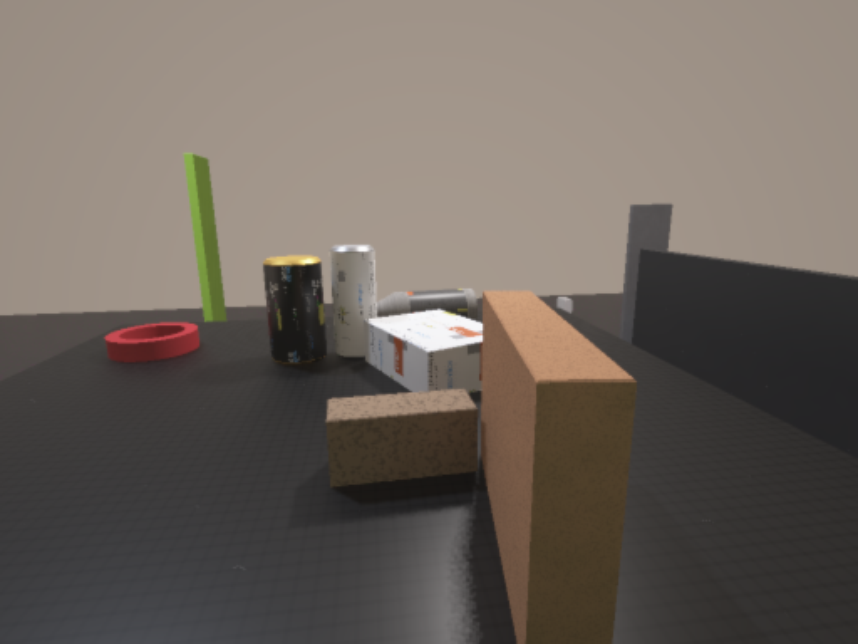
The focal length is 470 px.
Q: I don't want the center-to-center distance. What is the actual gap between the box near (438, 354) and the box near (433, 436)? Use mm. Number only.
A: 85
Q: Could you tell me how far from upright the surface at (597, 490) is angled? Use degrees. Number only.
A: 0
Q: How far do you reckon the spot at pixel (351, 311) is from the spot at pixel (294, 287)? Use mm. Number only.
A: 69
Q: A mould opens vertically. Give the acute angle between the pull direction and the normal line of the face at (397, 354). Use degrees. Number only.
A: 90
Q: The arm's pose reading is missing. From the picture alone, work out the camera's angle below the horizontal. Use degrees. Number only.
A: 13
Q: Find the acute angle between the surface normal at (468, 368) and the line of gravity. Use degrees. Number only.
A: 90
